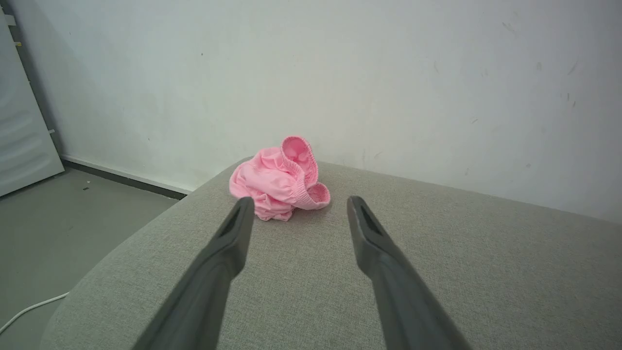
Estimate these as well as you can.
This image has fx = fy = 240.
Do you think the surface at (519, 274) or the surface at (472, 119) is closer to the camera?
the surface at (519, 274)

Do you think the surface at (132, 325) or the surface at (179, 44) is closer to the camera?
the surface at (132, 325)

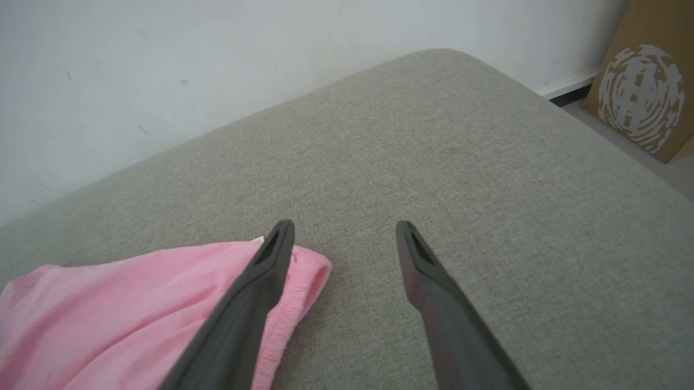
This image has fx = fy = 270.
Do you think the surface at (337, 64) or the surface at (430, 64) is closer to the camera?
the surface at (430, 64)

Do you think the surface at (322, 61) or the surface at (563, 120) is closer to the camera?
the surface at (563, 120)

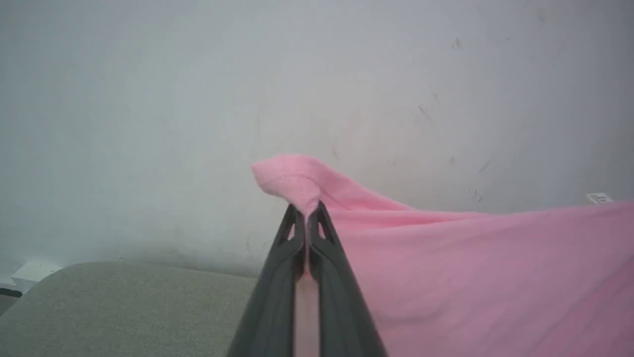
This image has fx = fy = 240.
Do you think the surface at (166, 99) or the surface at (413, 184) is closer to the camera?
the surface at (166, 99)

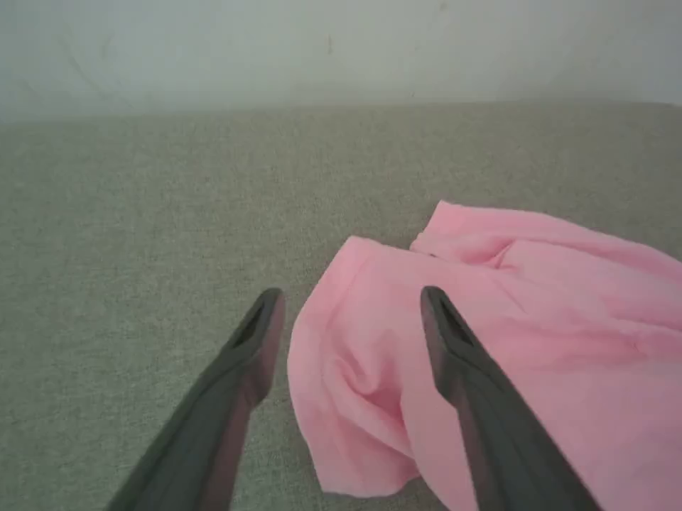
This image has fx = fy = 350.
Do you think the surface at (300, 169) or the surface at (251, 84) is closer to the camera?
the surface at (300, 169)

